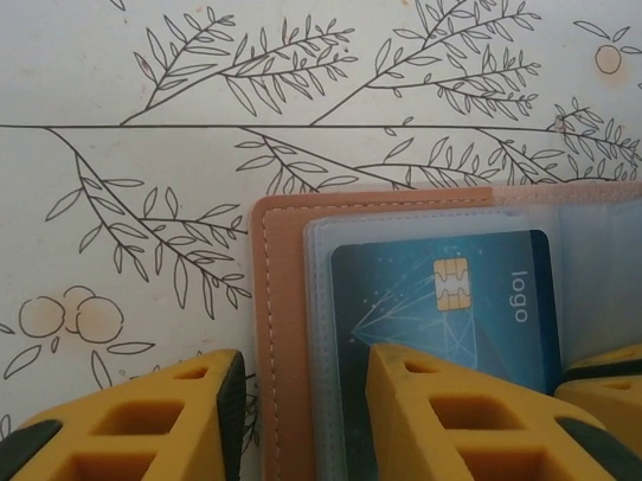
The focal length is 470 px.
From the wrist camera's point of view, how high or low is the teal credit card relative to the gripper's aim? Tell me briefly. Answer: Looks like 0.6 cm up.
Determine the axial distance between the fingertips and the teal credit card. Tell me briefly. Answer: Close to 1.5 cm.
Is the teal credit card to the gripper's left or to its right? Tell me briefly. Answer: Right, as far as I can tell.
